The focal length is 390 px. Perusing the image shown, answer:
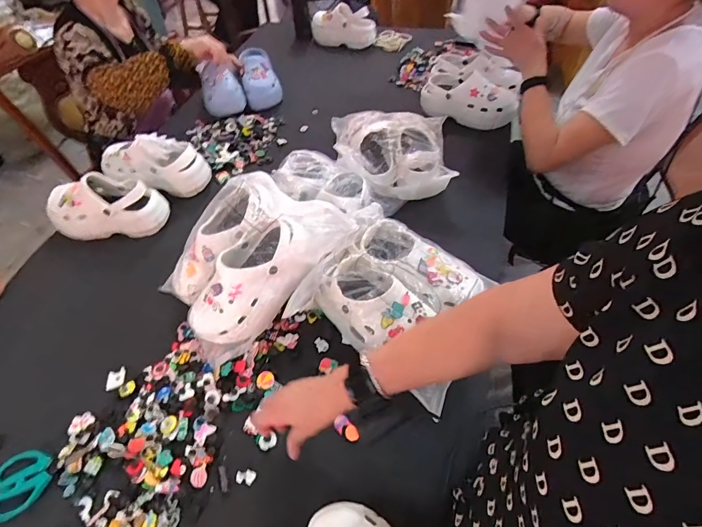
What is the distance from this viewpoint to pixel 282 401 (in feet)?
1.703

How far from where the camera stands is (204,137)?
1.053 m

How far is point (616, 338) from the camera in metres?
0.245

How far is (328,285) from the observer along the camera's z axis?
659mm

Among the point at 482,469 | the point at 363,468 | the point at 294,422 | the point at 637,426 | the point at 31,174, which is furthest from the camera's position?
the point at 31,174

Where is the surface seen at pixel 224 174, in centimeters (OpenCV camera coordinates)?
(-31.6, -22.3, 96.5)

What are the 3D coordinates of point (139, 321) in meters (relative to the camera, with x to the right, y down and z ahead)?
(-0.436, 0.121, 0.796)

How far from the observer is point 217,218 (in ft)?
2.183

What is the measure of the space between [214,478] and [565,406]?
19.99 inches

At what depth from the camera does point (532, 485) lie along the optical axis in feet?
0.869

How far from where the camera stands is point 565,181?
3.439ft

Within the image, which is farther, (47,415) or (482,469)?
(47,415)

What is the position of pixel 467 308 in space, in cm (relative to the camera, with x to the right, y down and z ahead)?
(13.3, 5.1, 43.9)

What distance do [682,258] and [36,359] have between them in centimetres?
91.9

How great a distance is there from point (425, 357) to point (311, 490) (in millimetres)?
289

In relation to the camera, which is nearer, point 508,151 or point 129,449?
point 129,449

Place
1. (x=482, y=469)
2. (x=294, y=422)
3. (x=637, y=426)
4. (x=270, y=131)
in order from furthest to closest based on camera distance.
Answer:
1. (x=270, y=131)
2. (x=294, y=422)
3. (x=482, y=469)
4. (x=637, y=426)

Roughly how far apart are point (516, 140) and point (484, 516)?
96.9cm

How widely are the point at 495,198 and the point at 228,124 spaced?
81.4 cm

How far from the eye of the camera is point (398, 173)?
84.2 cm

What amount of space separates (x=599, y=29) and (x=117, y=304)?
142.5cm

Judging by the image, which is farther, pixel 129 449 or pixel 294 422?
pixel 129 449

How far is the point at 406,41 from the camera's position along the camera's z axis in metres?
1.386
